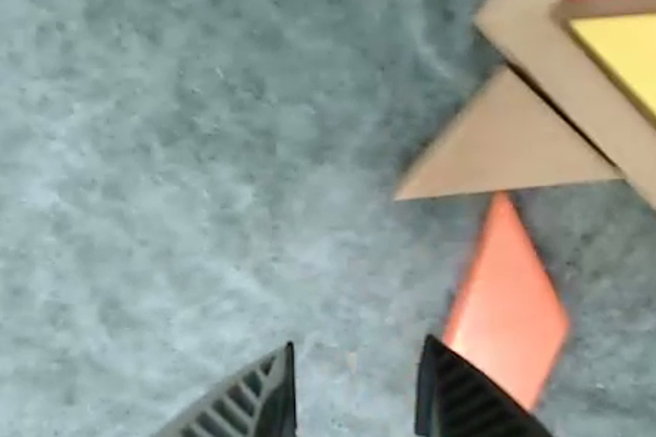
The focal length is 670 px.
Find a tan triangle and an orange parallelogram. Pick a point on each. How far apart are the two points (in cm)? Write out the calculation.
Tan triangle: pixel (507, 148), depth ≈ 13.0 cm
Orange parallelogram: pixel (507, 303), depth ≈ 14.3 cm
Difference in the image plane ≈ 3.1 cm
Depth difference = 14.3 - 13.0 = 1.3 cm
Straight-line distance = √(difference in the image plane² + depth difference²) = √(3.1² + 1.3²) = 3.4 cm
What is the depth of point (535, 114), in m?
0.127
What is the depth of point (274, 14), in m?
0.124
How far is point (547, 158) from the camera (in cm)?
13.1
